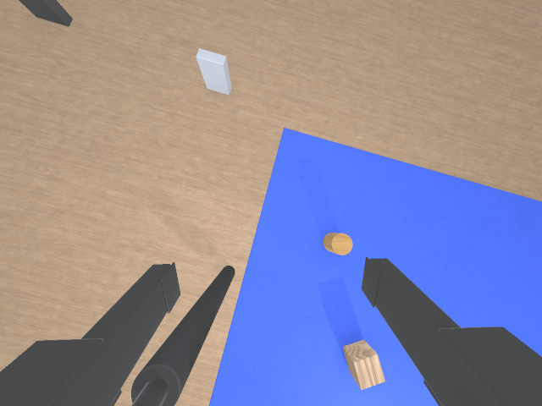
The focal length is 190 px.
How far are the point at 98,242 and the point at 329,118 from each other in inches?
72.94

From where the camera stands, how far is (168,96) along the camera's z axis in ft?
4.666

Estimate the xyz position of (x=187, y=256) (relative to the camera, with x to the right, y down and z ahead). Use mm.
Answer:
(-562, 362, 1293)

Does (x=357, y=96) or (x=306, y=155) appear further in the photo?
(x=357, y=96)

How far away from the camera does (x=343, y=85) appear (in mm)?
1543

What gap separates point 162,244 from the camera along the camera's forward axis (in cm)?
129.1

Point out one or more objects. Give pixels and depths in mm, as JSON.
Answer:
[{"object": "cube", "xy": [363, 364], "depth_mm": 364}, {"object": "cylinder", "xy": [338, 243], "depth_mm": 390}]

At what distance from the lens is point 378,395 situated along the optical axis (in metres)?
0.406

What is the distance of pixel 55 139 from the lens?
132.3 centimetres

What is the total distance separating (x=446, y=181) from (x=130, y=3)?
93.16 inches

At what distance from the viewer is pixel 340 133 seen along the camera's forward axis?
1.490 m

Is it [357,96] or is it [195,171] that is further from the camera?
[357,96]

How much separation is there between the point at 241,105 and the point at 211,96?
0.774ft

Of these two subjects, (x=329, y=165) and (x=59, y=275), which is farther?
(x=59, y=275)

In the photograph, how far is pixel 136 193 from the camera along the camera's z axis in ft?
4.328

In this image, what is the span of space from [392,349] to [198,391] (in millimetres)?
1362

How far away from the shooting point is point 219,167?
4.543 feet

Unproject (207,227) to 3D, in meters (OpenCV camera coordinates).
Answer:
(-0.436, 0.167, 1.327)
